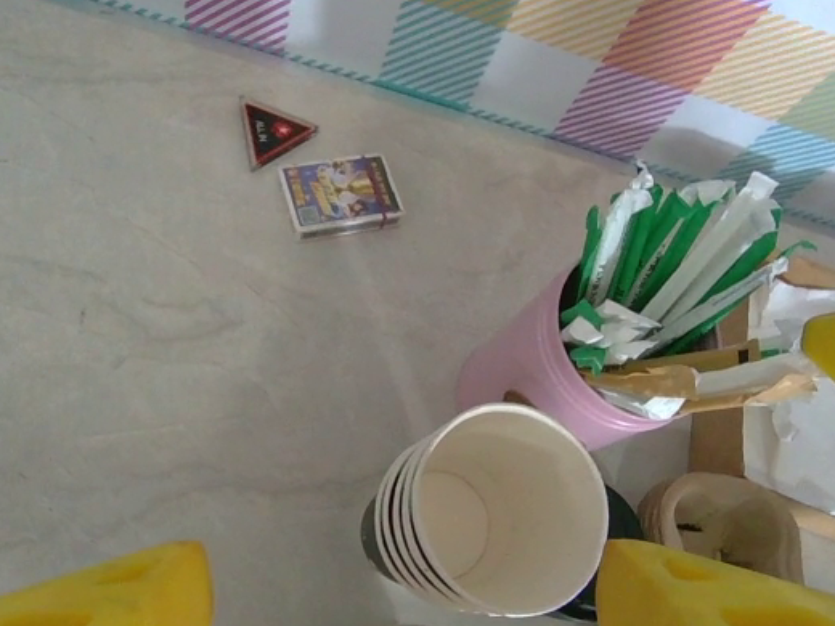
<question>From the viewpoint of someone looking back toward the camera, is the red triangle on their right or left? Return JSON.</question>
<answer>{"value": "right"}</answer>
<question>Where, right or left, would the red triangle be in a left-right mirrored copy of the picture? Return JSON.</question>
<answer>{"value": "right"}</answer>
